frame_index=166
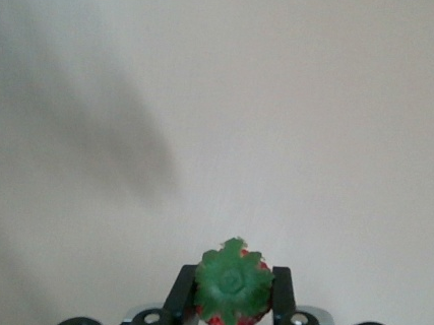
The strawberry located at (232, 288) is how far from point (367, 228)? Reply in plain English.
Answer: ~0.191 m
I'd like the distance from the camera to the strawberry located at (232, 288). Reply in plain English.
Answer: Depth: 0.137 m.
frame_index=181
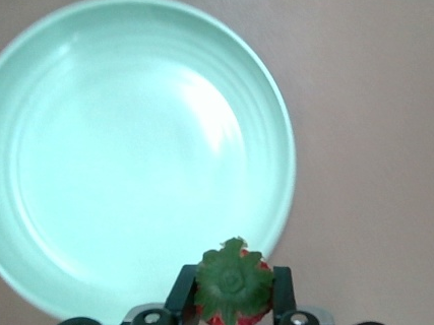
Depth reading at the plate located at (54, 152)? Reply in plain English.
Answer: Estimated at 0.264 m.
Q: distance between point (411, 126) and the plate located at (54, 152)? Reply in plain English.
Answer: Somewhere around 0.234 m.
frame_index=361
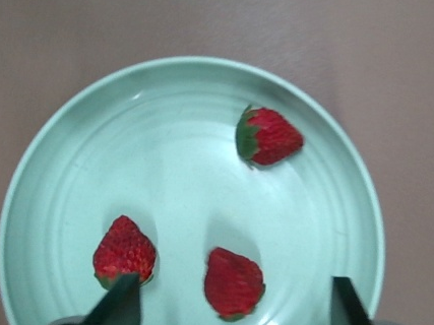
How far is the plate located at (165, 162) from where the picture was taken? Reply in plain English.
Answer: Depth: 0.229 m.
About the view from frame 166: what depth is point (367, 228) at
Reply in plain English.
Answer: 0.293 m.
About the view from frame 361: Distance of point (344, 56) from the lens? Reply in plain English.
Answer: 0.226 m, roughly.
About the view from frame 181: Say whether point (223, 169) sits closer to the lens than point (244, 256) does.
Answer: no
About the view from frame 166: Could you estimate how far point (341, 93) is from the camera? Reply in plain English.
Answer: Its depth is about 0.275 m.
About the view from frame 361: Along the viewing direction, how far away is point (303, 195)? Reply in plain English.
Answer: 0.219 m or so.
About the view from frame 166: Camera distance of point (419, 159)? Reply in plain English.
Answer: I'd estimate 0.296 m.
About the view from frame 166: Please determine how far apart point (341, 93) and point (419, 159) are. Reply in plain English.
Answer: Estimated: 0.088 m.
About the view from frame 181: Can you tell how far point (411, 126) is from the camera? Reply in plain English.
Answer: It's roughly 0.251 m from the lens.
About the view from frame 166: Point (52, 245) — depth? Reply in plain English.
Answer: 0.246 m, roughly.
